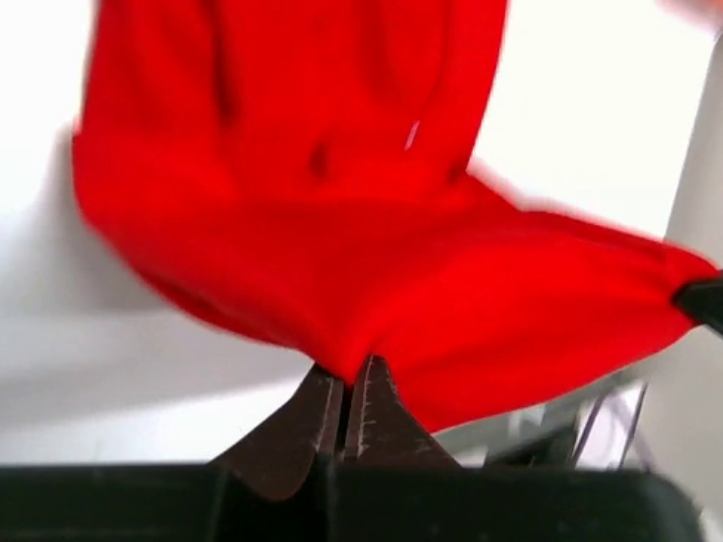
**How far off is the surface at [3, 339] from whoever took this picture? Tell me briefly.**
8.9 inches.

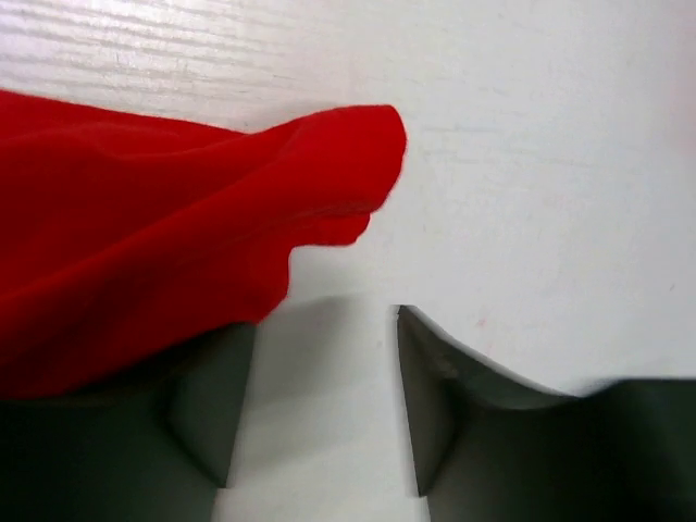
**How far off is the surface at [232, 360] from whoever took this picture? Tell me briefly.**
4.7 inches.

